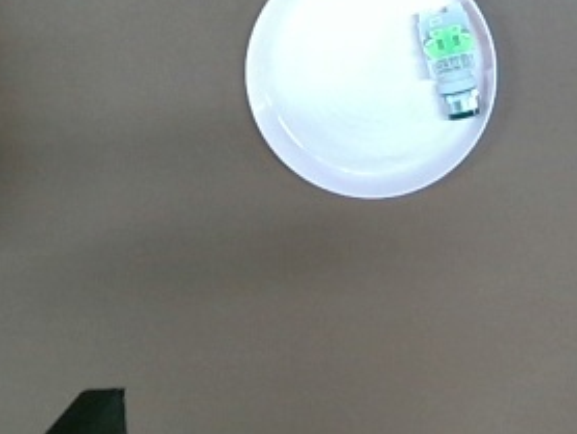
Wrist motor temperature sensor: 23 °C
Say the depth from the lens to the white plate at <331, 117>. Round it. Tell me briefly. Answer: Maybe 0.61 meters.
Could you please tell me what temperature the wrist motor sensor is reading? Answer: The wrist motor temperature sensor is reading 23 °C.
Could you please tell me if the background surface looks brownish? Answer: Yes, the background surface looks brownish.
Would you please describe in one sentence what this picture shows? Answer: A round white plate with a small pale and bright green object on it rests on a plain brownish surface, with a dark shape at the lower left edge.
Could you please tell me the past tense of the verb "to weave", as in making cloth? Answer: The past tense of "to weave" is "wove".
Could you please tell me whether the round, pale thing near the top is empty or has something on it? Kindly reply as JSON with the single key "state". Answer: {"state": "has something on it"}
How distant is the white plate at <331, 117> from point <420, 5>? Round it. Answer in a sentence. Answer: The distance is about 0.11 meters.
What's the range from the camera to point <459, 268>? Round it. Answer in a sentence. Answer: Point <459, 268> sits about 0.62 meters away.
